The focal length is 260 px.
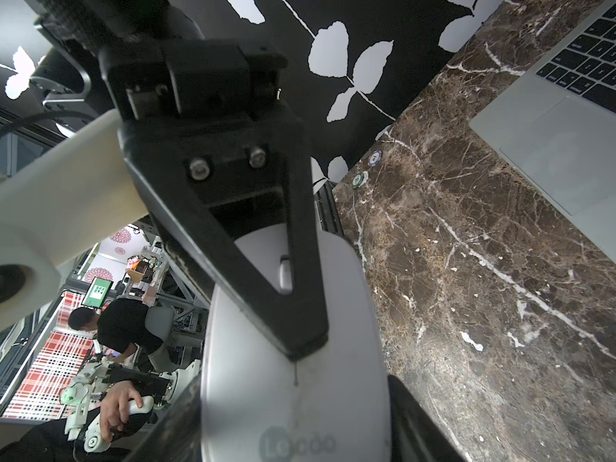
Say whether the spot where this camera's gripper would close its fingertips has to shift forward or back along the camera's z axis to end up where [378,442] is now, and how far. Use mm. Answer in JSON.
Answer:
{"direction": "back", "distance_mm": 19}

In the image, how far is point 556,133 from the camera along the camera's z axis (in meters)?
0.349

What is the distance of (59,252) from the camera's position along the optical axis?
0.097 metres

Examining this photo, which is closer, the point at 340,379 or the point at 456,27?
the point at 340,379

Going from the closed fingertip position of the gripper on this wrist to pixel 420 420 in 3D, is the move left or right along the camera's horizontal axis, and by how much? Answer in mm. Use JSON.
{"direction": "right", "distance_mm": 37}

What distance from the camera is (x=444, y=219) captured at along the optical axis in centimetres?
42.8

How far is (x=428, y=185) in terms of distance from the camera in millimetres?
479

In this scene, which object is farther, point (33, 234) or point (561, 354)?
point (561, 354)

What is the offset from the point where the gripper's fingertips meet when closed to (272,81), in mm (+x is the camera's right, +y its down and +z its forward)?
(-9, -106, 5)

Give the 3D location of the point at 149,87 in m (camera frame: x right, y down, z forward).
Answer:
(-0.052, -0.044, 0.082)

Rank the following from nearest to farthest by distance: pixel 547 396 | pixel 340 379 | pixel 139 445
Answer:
pixel 139 445
pixel 340 379
pixel 547 396

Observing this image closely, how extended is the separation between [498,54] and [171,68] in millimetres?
585

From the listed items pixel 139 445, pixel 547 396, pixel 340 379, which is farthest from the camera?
pixel 547 396

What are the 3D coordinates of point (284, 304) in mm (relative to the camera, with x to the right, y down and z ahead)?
(-7, 19, 72)

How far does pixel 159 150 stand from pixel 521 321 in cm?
38.4

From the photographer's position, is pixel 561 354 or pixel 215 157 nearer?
pixel 215 157

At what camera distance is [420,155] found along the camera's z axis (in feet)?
1.708

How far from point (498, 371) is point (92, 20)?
429mm

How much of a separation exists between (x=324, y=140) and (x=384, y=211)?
256 mm

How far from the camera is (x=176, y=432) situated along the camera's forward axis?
0.070 meters

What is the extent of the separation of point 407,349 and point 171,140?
412 millimetres

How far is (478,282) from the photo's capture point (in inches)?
13.95

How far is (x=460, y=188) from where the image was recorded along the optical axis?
42.8cm

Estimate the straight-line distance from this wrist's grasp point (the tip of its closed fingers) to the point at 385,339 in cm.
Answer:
37.6

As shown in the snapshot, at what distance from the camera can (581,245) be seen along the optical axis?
292mm

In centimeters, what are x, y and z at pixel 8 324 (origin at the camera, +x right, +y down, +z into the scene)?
(-11.6, 3.4, 9.2)

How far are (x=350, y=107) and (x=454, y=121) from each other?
23.6 centimetres
